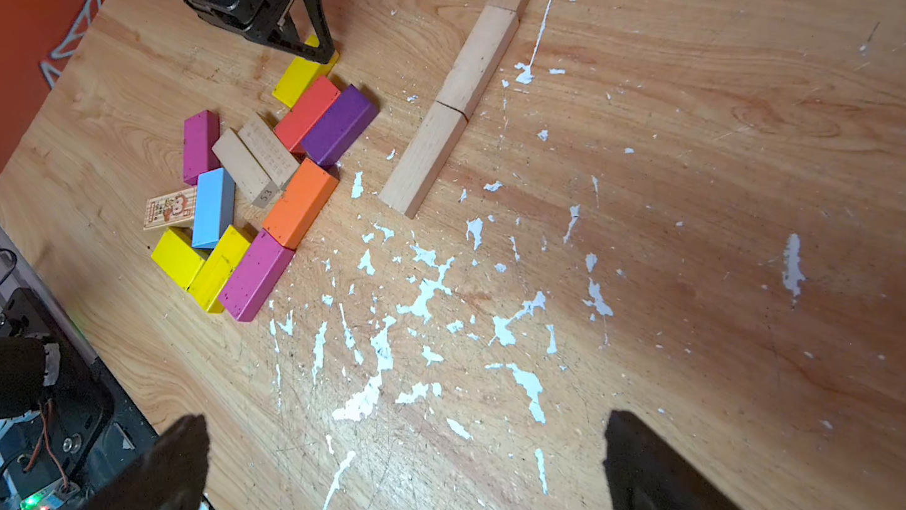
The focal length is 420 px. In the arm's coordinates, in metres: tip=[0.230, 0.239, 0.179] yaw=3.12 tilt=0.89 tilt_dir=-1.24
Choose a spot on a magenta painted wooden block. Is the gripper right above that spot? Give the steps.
Magenta painted wooden block: at (263, 264)
Spot straight below the gripper: (525, 395)
Error right in the picture ~ -0.180 m
Error up in the picture ~ 0.078 m
Picture right, in the arm's axes = (cos(yaw), sin(yaw)) = (cos(3.12), sin(3.12)) = (-1.000, 0.022)
Picture up, in the arm's axes = (-sin(yaw), cos(yaw)) = (-0.022, -1.000)
Move = error right * picture right + error up * picture up = -0.180 * (-1.000, 0.022) + 0.078 * (-0.022, -1.000) = (0.178, -0.082) m
New position = tip + move = (0.230, 0.239) + (0.178, -0.082) = (0.408, 0.157) m
Distance to move = sqrt(0.178**2 + (-0.082)**2) = 0.196 m
Lined up (within 0.02 m)? 0.196 >= 0.02, so no
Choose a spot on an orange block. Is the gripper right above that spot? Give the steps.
Orange block: at (296, 209)
Spot straight below the gripper: (525, 395)
Error right in the picture ~ -0.154 m
Error up in the picture ~ 0.115 m
Picture right, in the arm's axes = (cos(yaw), sin(yaw)) = (cos(3.12), sin(3.12)) = (-1.000, 0.022)
Picture up, in the arm's axes = (-sin(yaw), cos(yaw)) = (-0.022, -1.000)
Move = error right * picture right + error up * picture up = -0.154 * (-1.000, 0.022) + 0.115 * (-0.022, -1.000) = (0.151, -0.118) m
New position = tip + move = (0.230, 0.239) + (0.151, -0.118) = (0.381, 0.121) m
Distance to move = sqrt(0.151**2 + (-0.118)**2) = 0.192 m
Lined up (within 0.02 m)? 0.192 >= 0.02, so no
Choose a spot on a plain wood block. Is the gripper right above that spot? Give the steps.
Plain wood block: at (409, 183)
Spot straight below the gripper: (525, 395)
Error right in the picture ~ -0.063 m
Error up in the picture ~ 0.122 m
Picture right, in the arm's axes = (cos(yaw), sin(yaw)) = (cos(3.12), sin(3.12)) = (-1.000, 0.022)
Picture up, in the arm's axes = (-sin(yaw), cos(yaw)) = (-0.022, -1.000)
Move = error right * picture right + error up * picture up = -0.063 * (-1.000, 0.022) + 0.122 * (-0.022, -1.000) = (0.060, -0.123) m
New position = tip + move = (0.230, 0.239) + (0.060, -0.123) = (0.290, 0.116) m
Distance to move = sqrt(0.060**2 + (-0.123)**2) = 0.137 m
Lined up (within 0.02 m)? 0.137 >= 0.02, so no
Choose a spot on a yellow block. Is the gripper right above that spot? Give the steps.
Yellow block: at (229, 251)
Spot straight below the gripper: (525, 395)
Error right in the picture ~ -0.215 m
Error up in the picture ~ 0.090 m
Picture right, in the arm's axes = (cos(yaw), sin(yaw)) = (cos(3.12), sin(3.12)) = (-1.000, 0.022)
Picture up, in the arm's axes = (-sin(yaw), cos(yaw)) = (-0.022, -1.000)
Move = error right * picture right + error up * picture up = -0.215 * (-1.000, 0.022) + 0.090 * (-0.022, -1.000) = (0.213, -0.095) m
New position = tip + move = (0.230, 0.239) + (0.213, -0.095) = (0.443, 0.144) m
Distance to move = sqrt(0.213**2 + (-0.095)**2) = 0.233 m
Lined up (within 0.02 m)? 0.233 >= 0.02, so no
